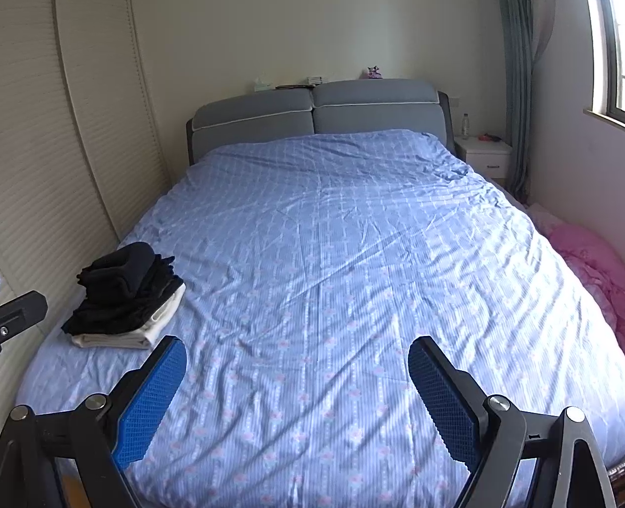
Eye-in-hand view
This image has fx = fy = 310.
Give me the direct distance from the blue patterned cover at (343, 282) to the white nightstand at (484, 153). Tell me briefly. I get 1.81 metres.
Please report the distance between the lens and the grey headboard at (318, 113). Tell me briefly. The depth is 1.93 metres.
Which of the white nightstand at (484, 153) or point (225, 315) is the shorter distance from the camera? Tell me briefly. Point (225, 315) is closer.
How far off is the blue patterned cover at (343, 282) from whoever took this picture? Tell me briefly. The depth is 0.83 metres.
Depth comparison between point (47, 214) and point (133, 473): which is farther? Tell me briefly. It would be point (47, 214).
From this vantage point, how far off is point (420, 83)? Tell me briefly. Its depth is about 1.86 metres.
